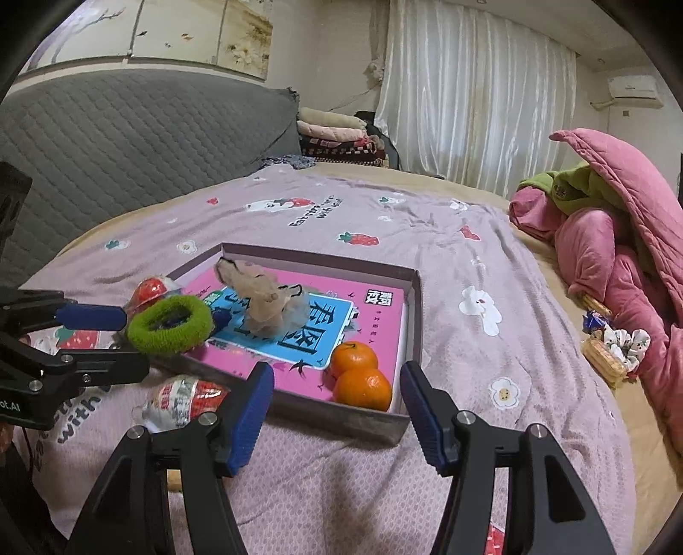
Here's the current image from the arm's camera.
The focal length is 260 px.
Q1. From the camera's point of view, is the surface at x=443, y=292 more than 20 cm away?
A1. yes

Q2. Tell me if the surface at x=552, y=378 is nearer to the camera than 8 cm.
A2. no

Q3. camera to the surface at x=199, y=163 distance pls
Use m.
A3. 0.870 m

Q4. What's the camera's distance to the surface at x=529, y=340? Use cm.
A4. 25.9 cm

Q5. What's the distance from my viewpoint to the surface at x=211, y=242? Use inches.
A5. 17.0 in

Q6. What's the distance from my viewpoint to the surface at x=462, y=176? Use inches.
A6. 89.5 in

